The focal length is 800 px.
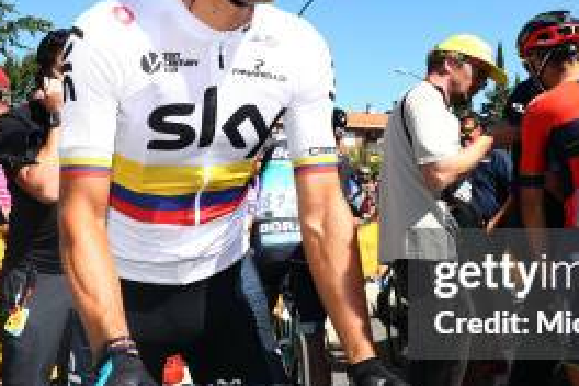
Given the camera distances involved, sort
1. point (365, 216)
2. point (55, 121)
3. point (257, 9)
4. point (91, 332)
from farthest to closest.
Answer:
point (365, 216), point (55, 121), point (257, 9), point (91, 332)

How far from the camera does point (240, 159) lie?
2550mm

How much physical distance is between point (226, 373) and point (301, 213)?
1.88 feet

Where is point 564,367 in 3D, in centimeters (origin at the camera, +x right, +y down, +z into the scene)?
(144, 91, 424)

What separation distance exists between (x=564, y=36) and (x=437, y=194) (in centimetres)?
108

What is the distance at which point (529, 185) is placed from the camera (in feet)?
13.8

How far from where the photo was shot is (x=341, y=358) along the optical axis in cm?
825

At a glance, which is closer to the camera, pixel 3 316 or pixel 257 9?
pixel 257 9

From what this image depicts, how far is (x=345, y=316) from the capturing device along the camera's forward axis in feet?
7.84

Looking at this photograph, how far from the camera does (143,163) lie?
95.6 inches

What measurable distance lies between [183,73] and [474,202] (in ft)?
15.0

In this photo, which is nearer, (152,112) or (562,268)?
(152,112)

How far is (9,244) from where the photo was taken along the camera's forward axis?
4.31 meters

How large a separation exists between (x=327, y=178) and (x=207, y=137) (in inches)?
15.8

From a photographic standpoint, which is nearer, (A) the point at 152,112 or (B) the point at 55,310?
(A) the point at 152,112

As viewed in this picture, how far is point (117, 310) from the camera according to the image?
2042 millimetres

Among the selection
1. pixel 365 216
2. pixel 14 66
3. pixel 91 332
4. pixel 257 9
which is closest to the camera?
pixel 91 332

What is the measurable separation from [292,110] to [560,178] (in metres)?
2.08

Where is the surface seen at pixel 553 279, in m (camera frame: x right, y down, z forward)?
(1.49, 0.48, 4.56)

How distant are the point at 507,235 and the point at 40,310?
9.65ft

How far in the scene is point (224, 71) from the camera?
242cm

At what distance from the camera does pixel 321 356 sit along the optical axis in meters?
5.54

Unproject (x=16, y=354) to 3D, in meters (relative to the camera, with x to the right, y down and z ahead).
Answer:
(-1.39, 0.81, 4.11)
